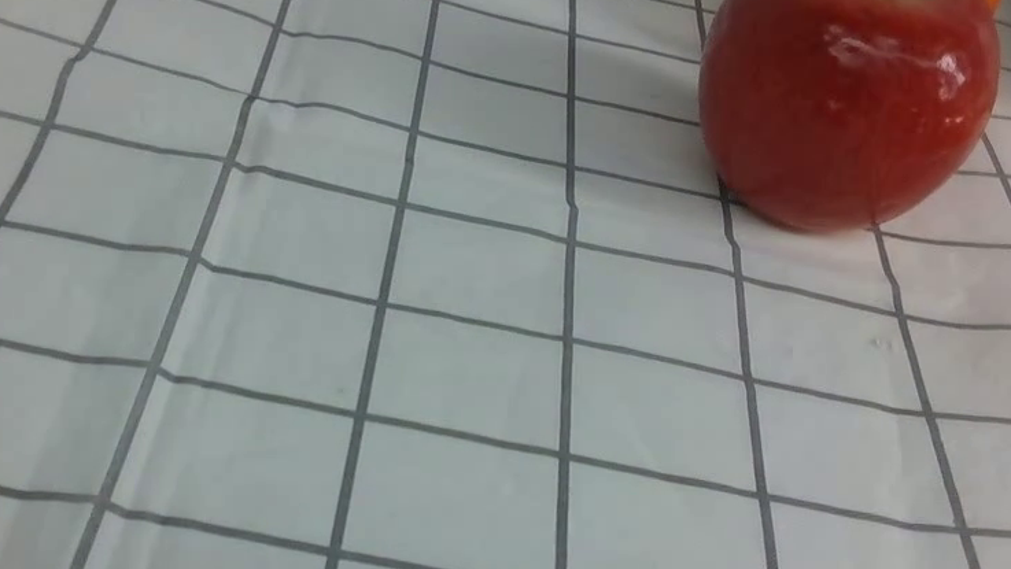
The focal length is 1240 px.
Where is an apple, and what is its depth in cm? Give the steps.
Pixel: (845, 82)
Endpoints: (704, 50), (986, 120)
Span in the image = sqrt((986 - 704)^2 + (120 - 50)^2) = 291 px
Real span ≈ 6.9 cm
Distance from the camera = focal length * real span / span in the image = 1240 * 6.9 / 291 = 29.4 cm
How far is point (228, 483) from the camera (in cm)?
24.1
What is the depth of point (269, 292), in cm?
28.2
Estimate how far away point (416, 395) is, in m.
0.269
